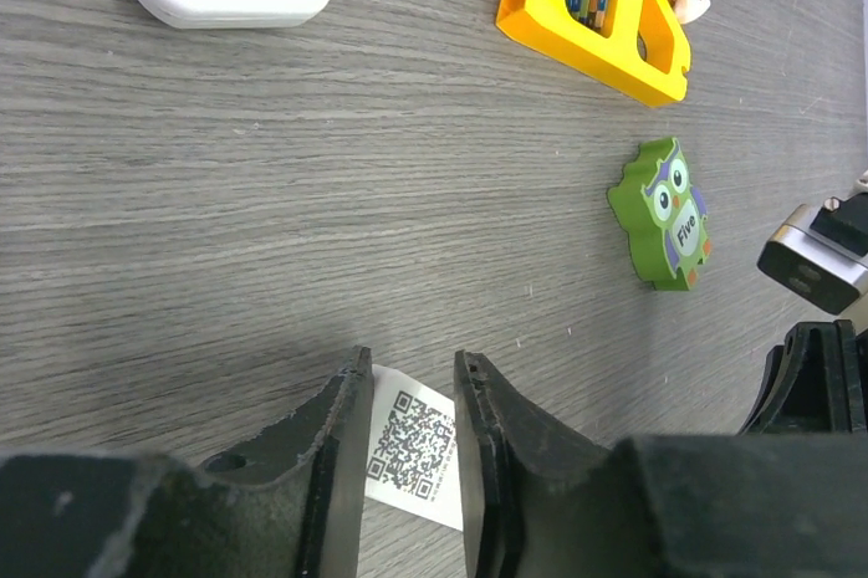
the green owl block horizontal offset from tool tip: 0.111 metres to the right
the green owl block approach depth from the gripper tips: 0.115 metres
Euclidean distance to the QR label from fingertips: 0.025 metres
